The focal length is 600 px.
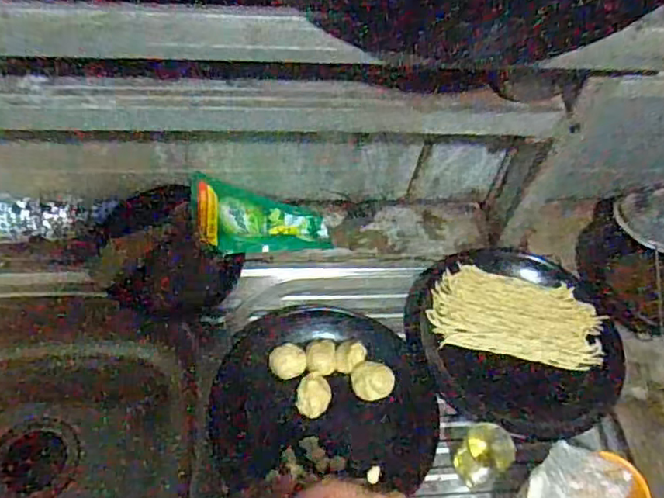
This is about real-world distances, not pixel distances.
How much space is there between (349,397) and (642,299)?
1.354 feet

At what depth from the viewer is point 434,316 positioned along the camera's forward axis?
754mm

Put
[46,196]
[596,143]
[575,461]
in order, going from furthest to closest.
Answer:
[596,143]
[46,196]
[575,461]

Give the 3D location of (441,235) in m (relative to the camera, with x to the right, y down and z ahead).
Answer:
(0.158, -0.020, 0.856)

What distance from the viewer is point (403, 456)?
0.648 metres

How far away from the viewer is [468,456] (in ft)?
2.168

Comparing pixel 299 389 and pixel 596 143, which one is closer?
pixel 299 389

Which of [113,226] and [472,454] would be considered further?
[113,226]

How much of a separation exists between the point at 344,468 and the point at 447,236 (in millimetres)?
366

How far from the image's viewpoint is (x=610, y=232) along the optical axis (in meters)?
0.825

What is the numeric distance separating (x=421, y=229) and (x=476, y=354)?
20.4 cm

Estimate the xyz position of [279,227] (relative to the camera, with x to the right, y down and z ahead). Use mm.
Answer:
(-70, -29, 796)

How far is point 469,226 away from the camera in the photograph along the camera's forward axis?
0.861 metres

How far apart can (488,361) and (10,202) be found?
630mm

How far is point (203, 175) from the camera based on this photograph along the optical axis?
30.03 inches

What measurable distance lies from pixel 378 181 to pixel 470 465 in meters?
0.378

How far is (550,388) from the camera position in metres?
0.741

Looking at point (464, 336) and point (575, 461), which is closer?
point (575, 461)

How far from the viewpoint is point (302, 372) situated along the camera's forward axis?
69.1 cm

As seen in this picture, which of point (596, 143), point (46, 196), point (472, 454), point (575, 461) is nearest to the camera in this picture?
point (575, 461)

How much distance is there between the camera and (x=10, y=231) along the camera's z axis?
743 millimetres

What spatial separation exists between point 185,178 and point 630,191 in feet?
1.954

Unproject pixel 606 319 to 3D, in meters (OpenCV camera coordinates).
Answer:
(0.347, 0.090, 0.756)
